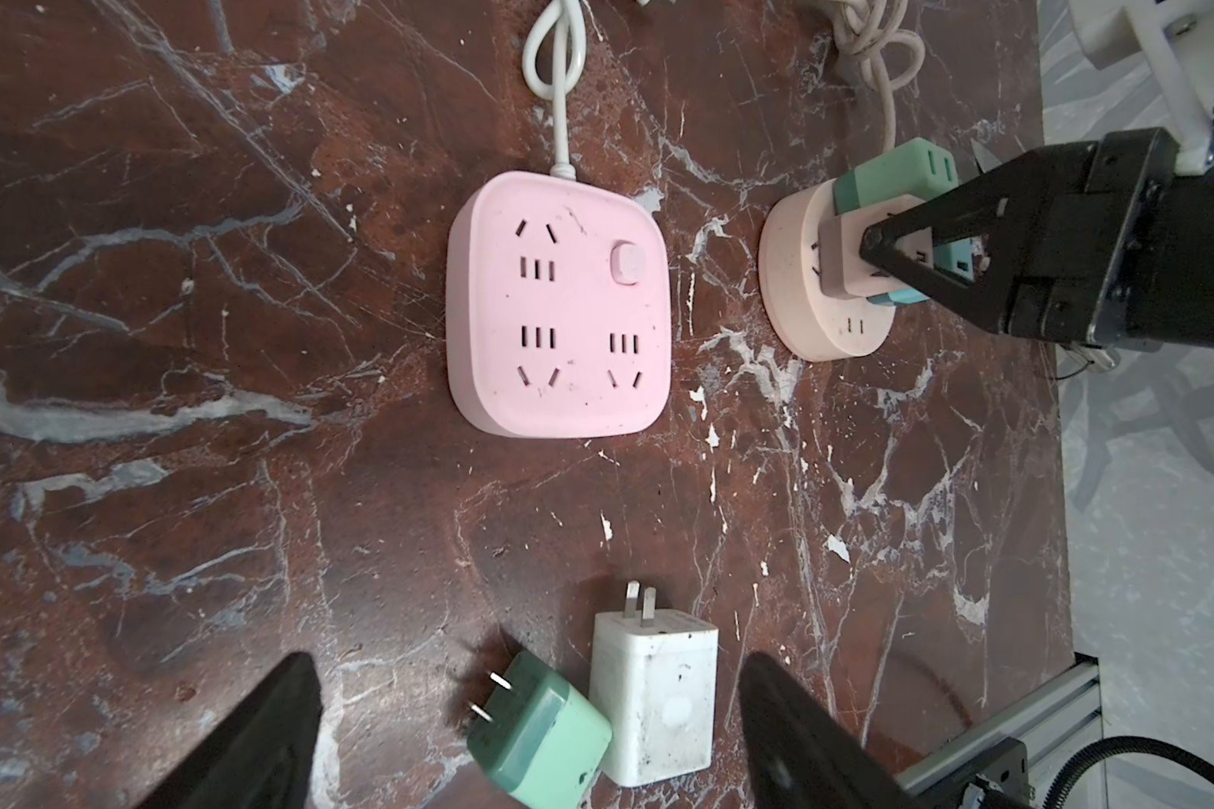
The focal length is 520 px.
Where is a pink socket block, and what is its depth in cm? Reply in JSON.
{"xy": [556, 259], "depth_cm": 20.6}
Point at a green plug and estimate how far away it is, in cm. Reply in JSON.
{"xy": [540, 736], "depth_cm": 19.7}
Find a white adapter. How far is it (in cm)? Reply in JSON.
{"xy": [653, 663], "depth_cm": 22.0}
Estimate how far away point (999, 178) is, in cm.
21.0
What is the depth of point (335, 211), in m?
0.195
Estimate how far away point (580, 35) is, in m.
0.225
